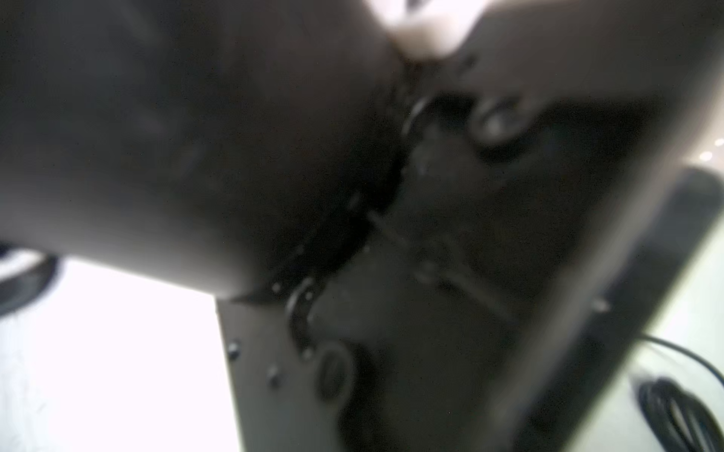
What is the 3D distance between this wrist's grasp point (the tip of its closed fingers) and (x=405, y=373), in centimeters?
7.7

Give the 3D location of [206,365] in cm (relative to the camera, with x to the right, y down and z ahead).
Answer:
(-7.3, 6.3, 12.0)

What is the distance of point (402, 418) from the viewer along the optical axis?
26 millimetres

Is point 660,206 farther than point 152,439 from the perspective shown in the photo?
No

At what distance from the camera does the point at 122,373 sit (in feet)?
0.380

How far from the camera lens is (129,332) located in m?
0.128

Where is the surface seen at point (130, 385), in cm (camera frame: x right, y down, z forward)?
(-10.3, 6.8, 11.3)

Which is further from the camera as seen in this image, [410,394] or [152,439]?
[152,439]

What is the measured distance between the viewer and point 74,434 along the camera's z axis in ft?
0.332

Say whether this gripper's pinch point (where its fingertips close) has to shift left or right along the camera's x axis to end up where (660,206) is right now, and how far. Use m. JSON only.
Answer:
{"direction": "right", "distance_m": 0.031}

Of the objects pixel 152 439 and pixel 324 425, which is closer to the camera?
pixel 324 425

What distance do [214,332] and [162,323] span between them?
28mm

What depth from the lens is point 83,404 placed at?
0.353ft

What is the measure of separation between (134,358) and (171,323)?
1.9 cm

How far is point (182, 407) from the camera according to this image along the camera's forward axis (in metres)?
0.109

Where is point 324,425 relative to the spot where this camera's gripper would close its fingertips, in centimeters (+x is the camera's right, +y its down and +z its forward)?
(-0.3, -2.9, -6.6)

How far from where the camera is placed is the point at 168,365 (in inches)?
4.68

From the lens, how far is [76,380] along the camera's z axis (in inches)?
4.45

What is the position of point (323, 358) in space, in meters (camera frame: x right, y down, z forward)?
(-0.004, 0.015, 0.031)

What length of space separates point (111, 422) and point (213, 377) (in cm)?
3.9

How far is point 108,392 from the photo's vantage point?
11.1 cm

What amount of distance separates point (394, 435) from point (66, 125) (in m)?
0.046

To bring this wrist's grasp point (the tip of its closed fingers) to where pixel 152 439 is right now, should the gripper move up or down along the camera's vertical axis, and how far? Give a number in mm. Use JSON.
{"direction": "down", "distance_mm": 31}
